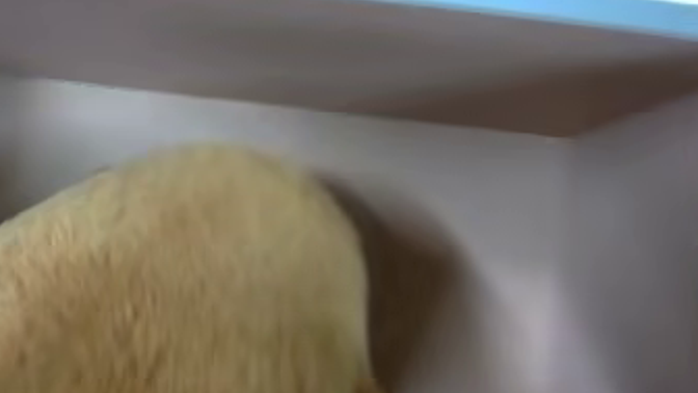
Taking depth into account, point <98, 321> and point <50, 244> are 1.4 centimeters apart.
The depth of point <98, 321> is 9.2 centimeters.
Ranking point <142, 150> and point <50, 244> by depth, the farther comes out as point <142, 150>.
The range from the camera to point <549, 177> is 18.9 centimeters.
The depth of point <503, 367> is 18.3 centimeters.
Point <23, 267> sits 9.2 centimeters from the camera.
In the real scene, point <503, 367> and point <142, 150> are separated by 11.1 centimeters, point to point.
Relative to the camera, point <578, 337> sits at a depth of 17.7 centimeters.
